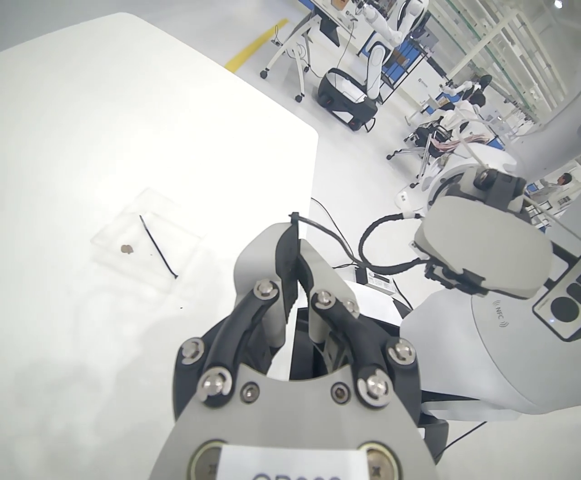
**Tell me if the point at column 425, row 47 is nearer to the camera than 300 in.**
yes

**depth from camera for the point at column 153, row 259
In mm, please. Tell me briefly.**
In camera coordinates, the point at column 153, row 259 has a depth of 270 mm.

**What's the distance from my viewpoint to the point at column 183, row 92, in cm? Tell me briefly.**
The distance between the lens and the point at column 183, row 92 is 44.6 cm.

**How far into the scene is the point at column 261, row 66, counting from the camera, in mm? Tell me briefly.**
The point at column 261, row 66 appears at a camera distance of 2288 mm.

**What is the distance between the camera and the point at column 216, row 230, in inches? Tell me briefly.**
From the lens, the point at column 216, row 230 is about 13.3 in away.

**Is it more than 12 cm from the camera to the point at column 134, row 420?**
yes

